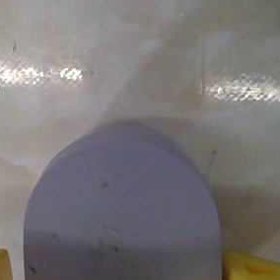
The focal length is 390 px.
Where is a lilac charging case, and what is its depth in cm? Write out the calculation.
Position in the image: (121, 227)
Edges: (24, 238), (221, 238)
Span in pixels = 221 - 24 = 197 px
Physical span ~ 3.9 cm
Distance = focal length * physical span / span in pixels = 390 * 3.9 / 197 = 7.7 cm
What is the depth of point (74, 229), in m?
0.078
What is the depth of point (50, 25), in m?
0.095
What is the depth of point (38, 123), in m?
0.099
